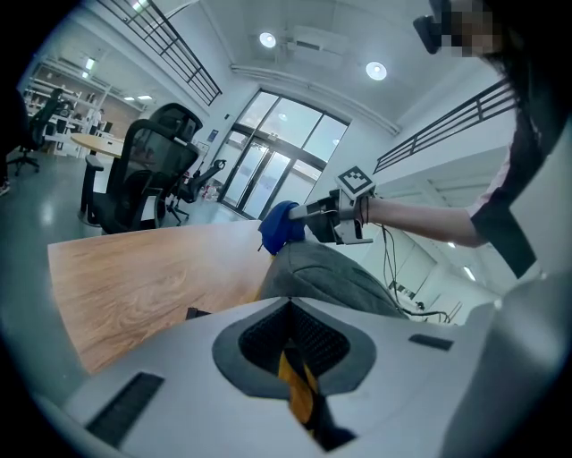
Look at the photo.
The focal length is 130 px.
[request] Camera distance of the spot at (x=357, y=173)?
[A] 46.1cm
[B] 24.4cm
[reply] B
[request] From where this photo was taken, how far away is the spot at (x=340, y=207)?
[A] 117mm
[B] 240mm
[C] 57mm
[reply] B
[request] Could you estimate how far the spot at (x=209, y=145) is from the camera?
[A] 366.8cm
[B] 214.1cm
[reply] A
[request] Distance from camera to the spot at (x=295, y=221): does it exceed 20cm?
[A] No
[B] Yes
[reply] B
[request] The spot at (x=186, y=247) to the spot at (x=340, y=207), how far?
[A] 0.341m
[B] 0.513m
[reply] A
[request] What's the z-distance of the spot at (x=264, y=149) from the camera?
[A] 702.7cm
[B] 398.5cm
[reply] B
